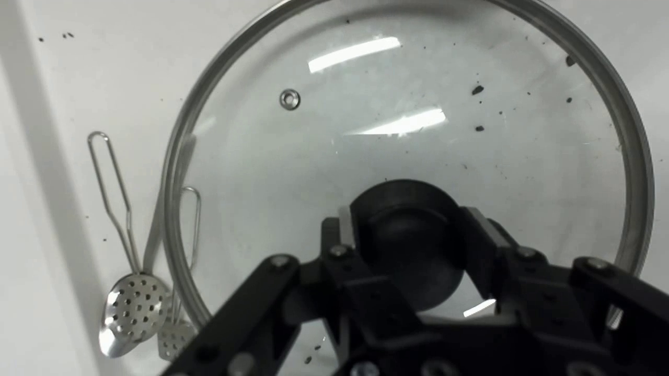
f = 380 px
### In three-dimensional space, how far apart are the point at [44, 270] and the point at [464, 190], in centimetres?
about 31.8 cm

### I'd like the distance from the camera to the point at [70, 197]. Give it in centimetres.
about 27.3 cm

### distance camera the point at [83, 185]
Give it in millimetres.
about 276 mm

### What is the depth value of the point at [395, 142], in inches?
about 9.9 in

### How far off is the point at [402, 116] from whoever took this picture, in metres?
about 0.247 m

